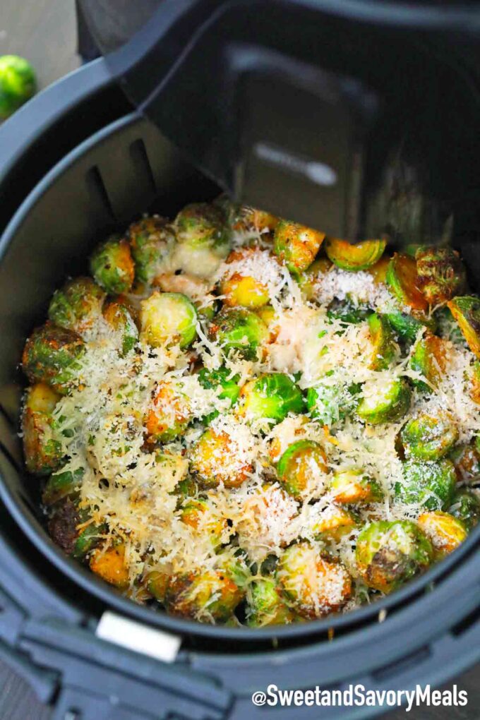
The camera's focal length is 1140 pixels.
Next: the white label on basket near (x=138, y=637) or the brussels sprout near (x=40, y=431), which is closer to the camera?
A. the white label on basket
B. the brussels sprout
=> A.
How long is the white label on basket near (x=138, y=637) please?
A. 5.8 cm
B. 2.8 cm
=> B.
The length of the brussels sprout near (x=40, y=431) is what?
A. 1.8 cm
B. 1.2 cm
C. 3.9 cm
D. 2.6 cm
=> C.
